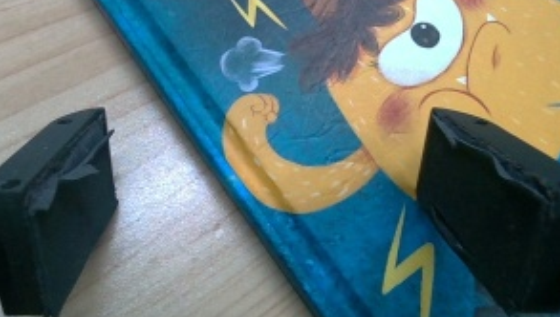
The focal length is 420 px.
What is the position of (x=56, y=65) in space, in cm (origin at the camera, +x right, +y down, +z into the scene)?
(-6.3, -2.6, 11.0)

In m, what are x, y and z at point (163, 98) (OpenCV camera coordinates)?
(-0.033, -0.017, 0.114)

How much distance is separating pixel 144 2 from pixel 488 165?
0.329 ft

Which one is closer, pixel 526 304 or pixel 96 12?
pixel 526 304

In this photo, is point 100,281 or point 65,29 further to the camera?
point 65,29

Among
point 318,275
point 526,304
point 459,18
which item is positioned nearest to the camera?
point 526,304

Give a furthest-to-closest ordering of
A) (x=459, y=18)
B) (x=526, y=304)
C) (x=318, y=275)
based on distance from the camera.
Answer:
(x=459, y=18), (x=318, y=275), (x=526, y=304)

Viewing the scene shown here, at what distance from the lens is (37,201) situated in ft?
0.20

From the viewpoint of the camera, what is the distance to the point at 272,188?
10.9cm

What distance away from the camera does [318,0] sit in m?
0.13

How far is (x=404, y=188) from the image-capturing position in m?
0.11

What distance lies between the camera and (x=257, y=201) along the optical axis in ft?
0.35

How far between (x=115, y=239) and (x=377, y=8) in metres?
0.10

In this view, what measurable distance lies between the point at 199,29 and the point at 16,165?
7.1cm

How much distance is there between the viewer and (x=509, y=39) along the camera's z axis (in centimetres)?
12.8

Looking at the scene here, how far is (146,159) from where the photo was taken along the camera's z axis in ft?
0.35

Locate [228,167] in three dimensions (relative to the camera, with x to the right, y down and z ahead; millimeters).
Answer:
(-14, 2, 108)

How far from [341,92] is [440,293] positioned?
0.191 feet

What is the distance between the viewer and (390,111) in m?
0.12

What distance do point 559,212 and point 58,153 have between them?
3.26 inches

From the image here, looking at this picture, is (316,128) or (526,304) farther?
(316,128)

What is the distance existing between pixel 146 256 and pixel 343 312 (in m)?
0.05

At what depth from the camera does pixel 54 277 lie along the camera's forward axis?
66 millimetres
